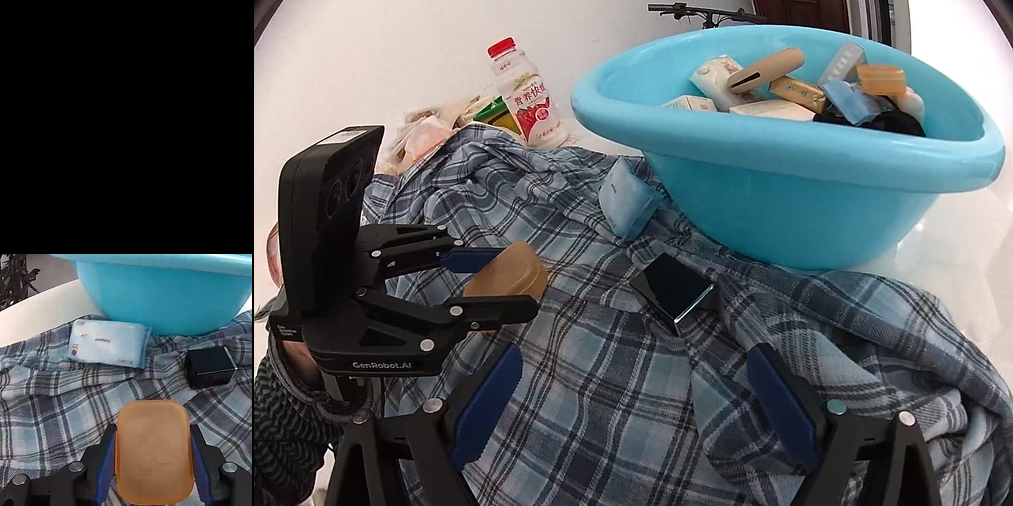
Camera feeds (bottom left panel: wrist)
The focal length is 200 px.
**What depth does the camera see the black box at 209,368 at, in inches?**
7 inches.

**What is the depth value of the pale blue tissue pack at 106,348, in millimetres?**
179 millimetres.

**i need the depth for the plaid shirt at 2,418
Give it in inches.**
5 inches.

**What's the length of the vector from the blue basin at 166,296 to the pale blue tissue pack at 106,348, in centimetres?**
7 centimetres.

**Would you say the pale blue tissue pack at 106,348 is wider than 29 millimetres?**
Yep.

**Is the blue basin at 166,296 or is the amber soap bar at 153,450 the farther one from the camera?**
The blue basin.

